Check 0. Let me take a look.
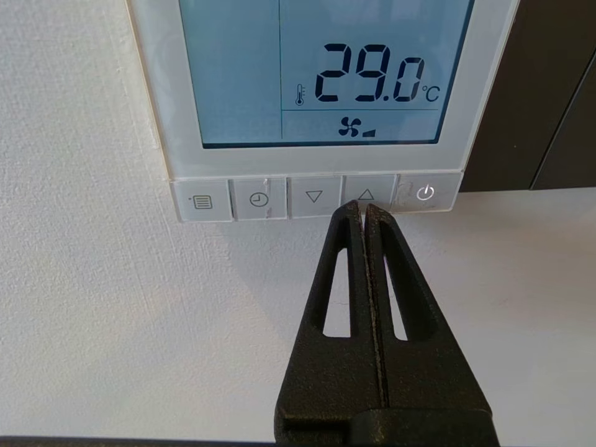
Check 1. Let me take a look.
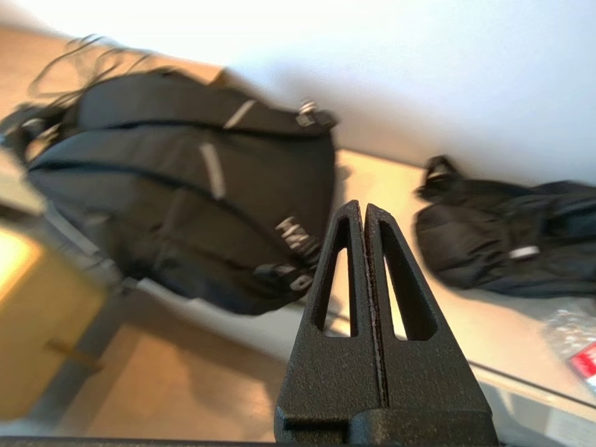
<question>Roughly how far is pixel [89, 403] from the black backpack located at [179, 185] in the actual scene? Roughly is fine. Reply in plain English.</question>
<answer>Estimated: 1012 mm.</answer>
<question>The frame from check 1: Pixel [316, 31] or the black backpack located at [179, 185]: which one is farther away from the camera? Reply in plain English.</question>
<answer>That would be pixel [316, 31].</answer>
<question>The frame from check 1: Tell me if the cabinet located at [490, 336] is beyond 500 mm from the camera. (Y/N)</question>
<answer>Y</answer>
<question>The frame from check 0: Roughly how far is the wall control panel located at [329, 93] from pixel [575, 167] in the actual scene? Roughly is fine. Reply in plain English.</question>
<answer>91 mm</answer>
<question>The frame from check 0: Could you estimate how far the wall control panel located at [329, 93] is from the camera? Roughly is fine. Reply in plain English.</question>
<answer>It's about 99 mm away.</answer>
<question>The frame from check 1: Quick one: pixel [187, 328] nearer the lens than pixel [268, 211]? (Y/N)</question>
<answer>N</answer>
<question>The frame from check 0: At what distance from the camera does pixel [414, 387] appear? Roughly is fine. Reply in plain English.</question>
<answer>Around 70 mm.</answer>
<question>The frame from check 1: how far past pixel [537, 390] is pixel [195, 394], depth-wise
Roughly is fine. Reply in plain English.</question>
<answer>Roughly 614 mm.</answer>
